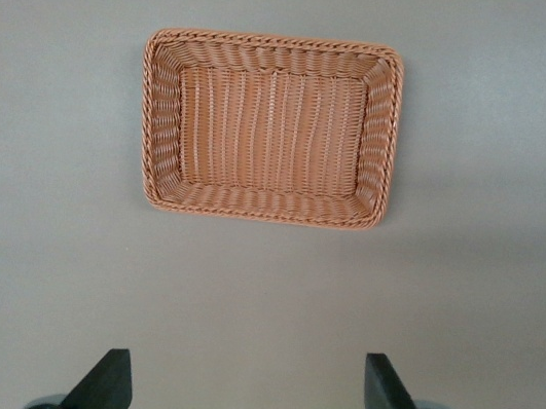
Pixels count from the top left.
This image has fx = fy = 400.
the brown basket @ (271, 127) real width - 24.4 centimetres
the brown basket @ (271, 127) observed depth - 59.3 centimetres
